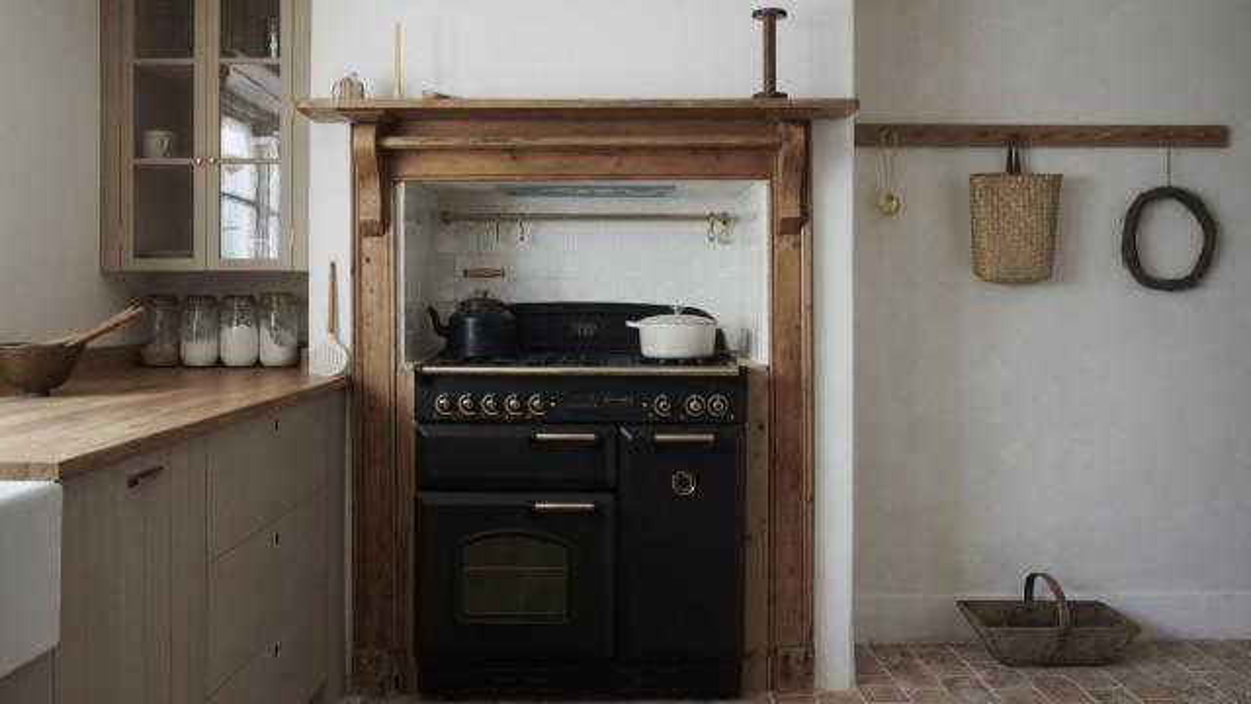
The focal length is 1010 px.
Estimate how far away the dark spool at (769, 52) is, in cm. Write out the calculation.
Edge pixels: (769, 7), (769, 98)
Physical size across the line of sight ≈ 25.8 cm
Apparent size = 98 - 7 = 91 px
Distance = focal length × physical size / apparent size = 1010 × 25.8 / 91 = 286.4 cm
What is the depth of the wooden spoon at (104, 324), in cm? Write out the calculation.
Edge pixels: (60, 344), (144, 306)
Physical size across the line of sight ≈ 21.2 cm
Apparent size = √((144 - 60)² + (344 - 306)²) = 92 px
Distance = focal length × physical size / apparent size = 1010 × 21.2 / 92 = 232.7 cm
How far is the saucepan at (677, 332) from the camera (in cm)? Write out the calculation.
Edge pixels: (626, 325), (718, 325)
Physical size across the line of sight ≈ 27.3 cm
Apparent size = 718 - 626 = 92 px
Distance = focal length × physical size / apparent size = 1010 × 27.3 / 92 = 299.7 cm
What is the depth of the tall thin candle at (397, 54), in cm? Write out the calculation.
Edge pixels: (398, 20), (397, 98)
Physical size across the line of sight ≈ 22.7 cm
Apparent size = √((398 - 397)² + (98 - 20)²) = 78 px
Distance = focal length × physical size / apparent size = 1010 × 22.7 / 78 = 293.9 cm
